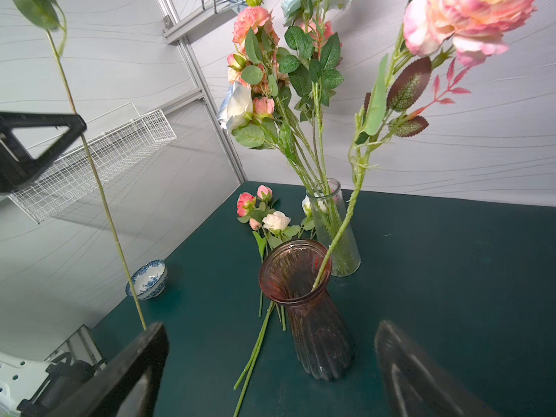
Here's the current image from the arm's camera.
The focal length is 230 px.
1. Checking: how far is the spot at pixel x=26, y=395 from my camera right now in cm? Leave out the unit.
35.6
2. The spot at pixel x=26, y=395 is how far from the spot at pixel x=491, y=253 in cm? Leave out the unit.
84.9
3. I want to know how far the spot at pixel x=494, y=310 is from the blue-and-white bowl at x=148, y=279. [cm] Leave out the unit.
80.3
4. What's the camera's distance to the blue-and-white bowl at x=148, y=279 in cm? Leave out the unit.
69.0
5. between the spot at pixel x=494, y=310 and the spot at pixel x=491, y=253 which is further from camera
spot at pixel x=491, y=253
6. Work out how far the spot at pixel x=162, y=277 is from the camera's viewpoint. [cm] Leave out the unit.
65.1
